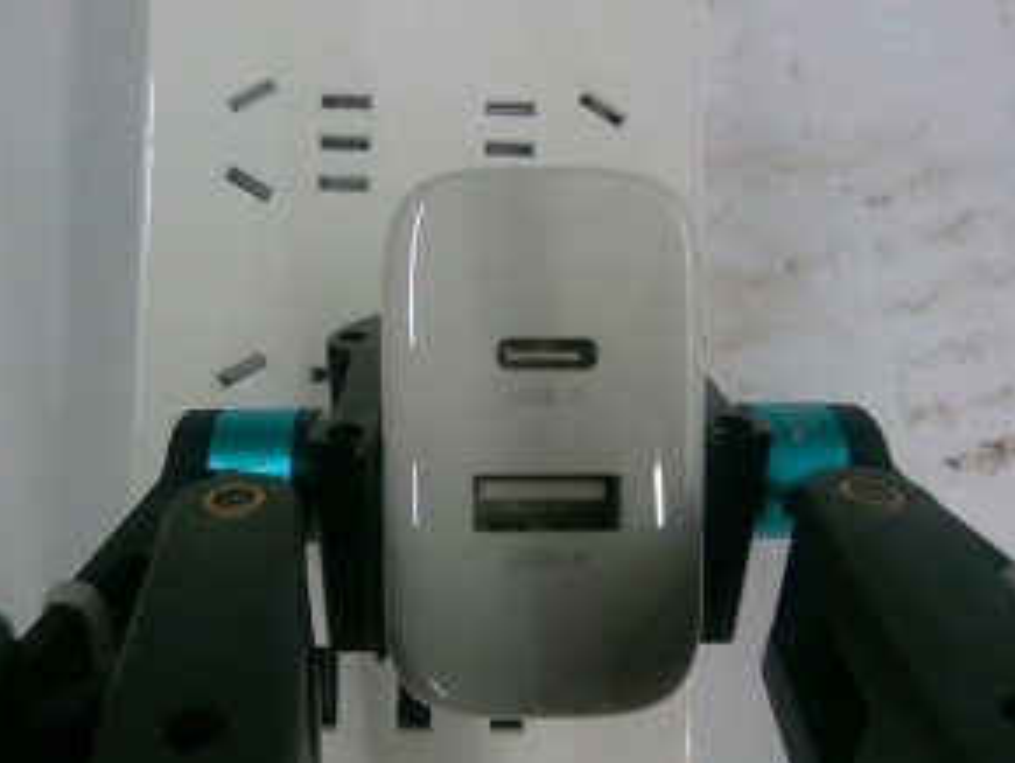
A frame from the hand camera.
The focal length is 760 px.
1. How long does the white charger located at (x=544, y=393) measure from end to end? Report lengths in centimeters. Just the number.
6.1
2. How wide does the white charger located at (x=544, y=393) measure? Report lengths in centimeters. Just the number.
3.5
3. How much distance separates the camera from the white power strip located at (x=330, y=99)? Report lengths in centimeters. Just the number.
11.5
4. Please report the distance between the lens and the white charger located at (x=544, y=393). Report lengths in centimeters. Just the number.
8.3
